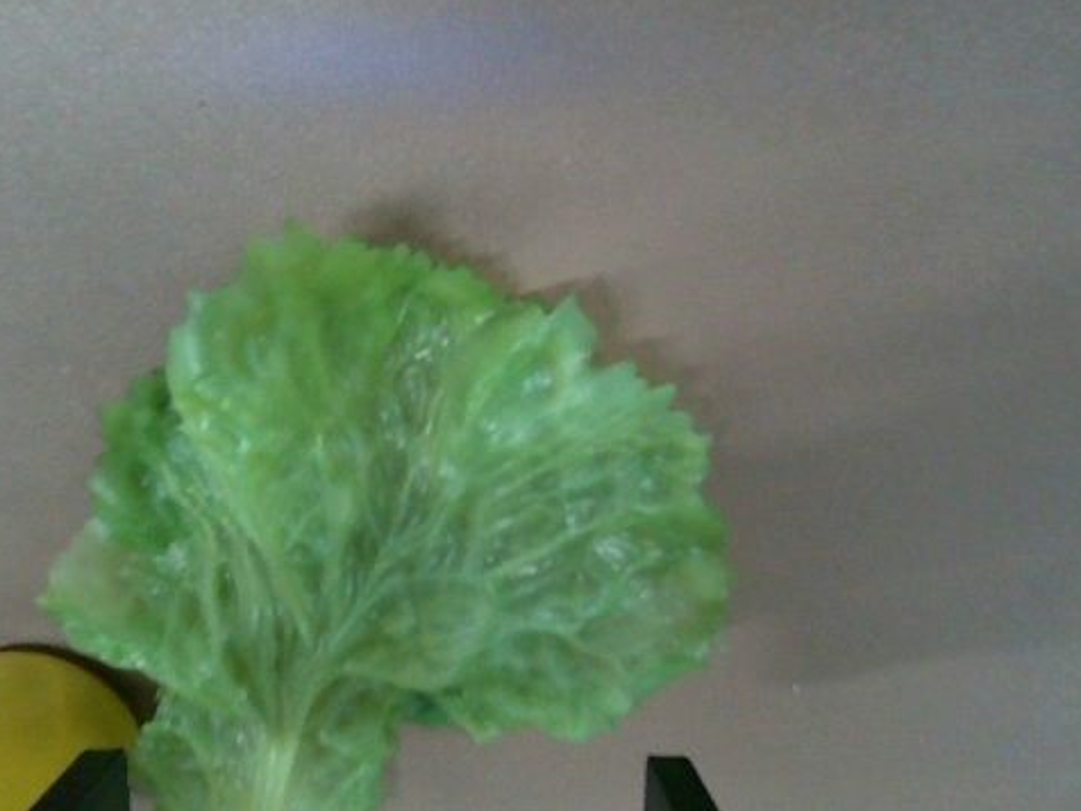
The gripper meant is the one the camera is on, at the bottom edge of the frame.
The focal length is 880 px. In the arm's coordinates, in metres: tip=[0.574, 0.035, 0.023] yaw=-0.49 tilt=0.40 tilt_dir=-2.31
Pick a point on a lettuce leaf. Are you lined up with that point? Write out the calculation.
Lettuce leaf: pixel (384, 503)
Going straight down, the gripper lands at: (408, 705)
Gap right in the picture ≈ -0.001 m
Gap up in the picture ≈ 0.053 m
Picture right, in the arm's axes = (cos(yaw), sin(yaw)) = (cos(-0.49), sin(-0.49)) = (0.882, -0.471)
Picture up, in the arm's axes = (-sin(yaw), cos(yaw)) = (0.471, 0.882)
Move = gap right × picture right + gap up × picture up = -0.001 × (0.882, -0.471) + 0.053 × (0.471, 0.882) = (0.024, 0.047) m
New position = tip + move = (0.574, 0.035) + (0.024, 0.047) = (0.598, 0.082) m
Length of the move = √(0.024² + 0.047²) = 0.053 m
Lined up (within 0.02 m)? 0.053 ≥ 0.02, so no
